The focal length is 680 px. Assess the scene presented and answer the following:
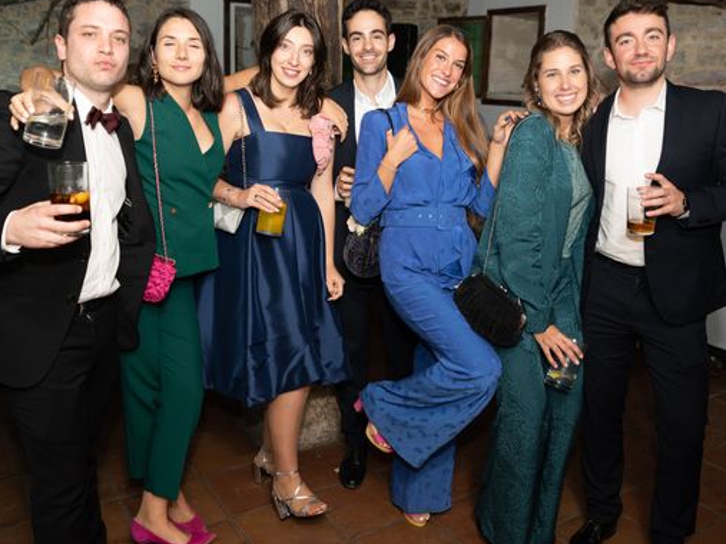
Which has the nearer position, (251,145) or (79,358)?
(79,358)

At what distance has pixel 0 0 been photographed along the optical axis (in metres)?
6.15

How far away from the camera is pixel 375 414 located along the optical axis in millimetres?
2659

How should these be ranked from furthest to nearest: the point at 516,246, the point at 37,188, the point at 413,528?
the point at 413,528 → the point at 516,246 → the point at 37,188

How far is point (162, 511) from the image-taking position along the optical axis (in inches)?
100

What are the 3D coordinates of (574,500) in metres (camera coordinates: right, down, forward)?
(0.93, 1.01, 3.05)

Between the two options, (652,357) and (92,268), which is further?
(652,357)

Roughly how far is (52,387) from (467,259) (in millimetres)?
1468

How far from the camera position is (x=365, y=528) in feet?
9.09

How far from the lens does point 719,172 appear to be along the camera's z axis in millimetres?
2365

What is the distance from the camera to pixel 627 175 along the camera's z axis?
242 centimetres

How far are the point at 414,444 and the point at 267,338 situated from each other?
68 centimetres

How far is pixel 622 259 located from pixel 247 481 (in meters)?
1.87

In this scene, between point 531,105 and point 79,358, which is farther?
point 531,105

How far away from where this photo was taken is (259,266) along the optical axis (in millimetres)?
2536

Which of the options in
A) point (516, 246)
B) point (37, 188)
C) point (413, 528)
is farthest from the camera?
point (413, 528)

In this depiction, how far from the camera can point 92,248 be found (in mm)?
1914

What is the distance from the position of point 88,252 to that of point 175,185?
19.3 inches

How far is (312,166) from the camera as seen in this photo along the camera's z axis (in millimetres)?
2626

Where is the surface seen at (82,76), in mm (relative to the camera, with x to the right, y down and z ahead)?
(-785, -547, 1892)

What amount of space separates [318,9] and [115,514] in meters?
2.35

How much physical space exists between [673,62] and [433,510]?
4.13m

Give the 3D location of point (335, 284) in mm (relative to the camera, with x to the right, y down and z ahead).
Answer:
(-111, 49, 2797)
